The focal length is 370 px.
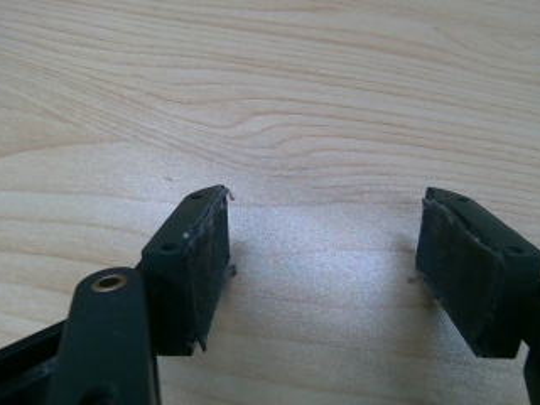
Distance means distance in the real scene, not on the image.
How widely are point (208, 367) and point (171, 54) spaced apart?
0.396 ft

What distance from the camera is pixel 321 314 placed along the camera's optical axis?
0.327 ft

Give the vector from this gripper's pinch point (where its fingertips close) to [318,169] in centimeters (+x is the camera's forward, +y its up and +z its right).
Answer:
(1.1, 1.7, 0.0)

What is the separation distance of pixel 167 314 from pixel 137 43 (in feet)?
0.43

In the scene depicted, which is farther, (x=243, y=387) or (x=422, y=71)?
(x=422, y=71)

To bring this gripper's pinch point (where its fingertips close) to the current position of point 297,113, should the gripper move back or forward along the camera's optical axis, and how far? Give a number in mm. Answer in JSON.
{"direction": "forward", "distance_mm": 23}

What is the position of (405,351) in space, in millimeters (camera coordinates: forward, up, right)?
(94, -39, 36)

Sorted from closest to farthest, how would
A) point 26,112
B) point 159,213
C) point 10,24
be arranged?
point 159,213 < point 26,112 < point 10,24

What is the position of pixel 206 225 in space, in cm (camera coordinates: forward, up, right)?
(7.2, -0.4, -1.2)

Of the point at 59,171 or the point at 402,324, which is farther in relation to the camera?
the point at 59,171

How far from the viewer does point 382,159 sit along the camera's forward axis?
12.3cm

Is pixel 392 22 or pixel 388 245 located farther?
pixel 392 22

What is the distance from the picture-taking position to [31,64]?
0.503 feet

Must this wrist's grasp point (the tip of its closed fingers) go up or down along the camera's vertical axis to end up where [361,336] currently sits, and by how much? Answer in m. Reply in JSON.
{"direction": "down", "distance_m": 0.029}

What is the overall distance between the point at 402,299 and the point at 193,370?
0.193ft

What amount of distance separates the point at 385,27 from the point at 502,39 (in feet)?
0.16

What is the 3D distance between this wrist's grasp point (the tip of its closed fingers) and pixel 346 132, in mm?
38

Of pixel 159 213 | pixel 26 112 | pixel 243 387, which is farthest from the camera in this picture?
pixel 26 112

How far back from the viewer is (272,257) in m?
0.11

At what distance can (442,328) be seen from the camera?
0.10 metres

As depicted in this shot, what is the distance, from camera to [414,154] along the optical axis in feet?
0.41

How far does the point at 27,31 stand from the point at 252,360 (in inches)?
6.58

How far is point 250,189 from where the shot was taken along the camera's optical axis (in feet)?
0.39

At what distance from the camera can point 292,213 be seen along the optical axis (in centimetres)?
11.5

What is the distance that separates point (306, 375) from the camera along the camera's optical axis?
0.304 ft

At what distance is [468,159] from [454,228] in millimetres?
56

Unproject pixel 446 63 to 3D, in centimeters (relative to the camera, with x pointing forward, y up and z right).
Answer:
(14.4, 5.7, 7.2)
